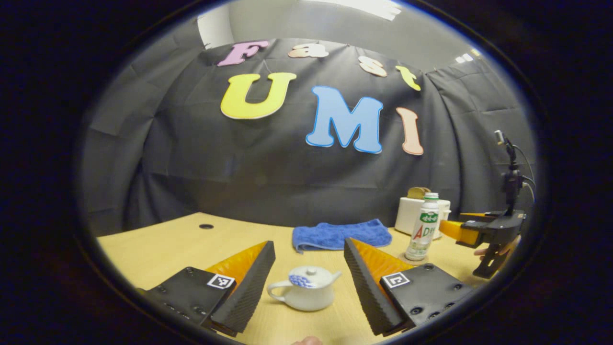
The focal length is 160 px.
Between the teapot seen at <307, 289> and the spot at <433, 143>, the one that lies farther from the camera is the spot at <433, 143>.
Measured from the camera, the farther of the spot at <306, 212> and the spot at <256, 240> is the spot at <306, 212>.
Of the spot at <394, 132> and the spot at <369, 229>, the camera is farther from the spot at <394, 132>.
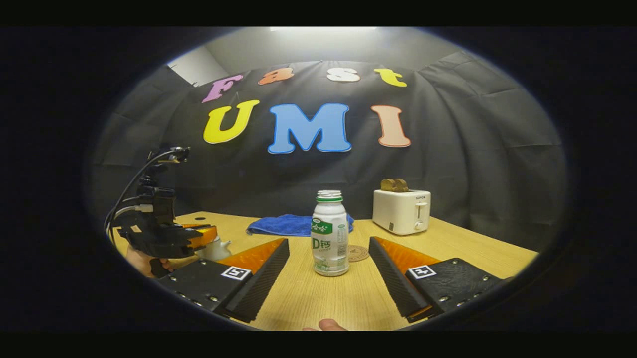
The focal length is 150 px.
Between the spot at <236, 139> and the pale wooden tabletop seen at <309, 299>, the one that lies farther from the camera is the spot at <236, 139>.
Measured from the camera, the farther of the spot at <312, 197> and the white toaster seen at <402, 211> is the spot at <312, 197>.
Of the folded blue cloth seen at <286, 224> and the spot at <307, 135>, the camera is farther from the spot at <307, 135>.
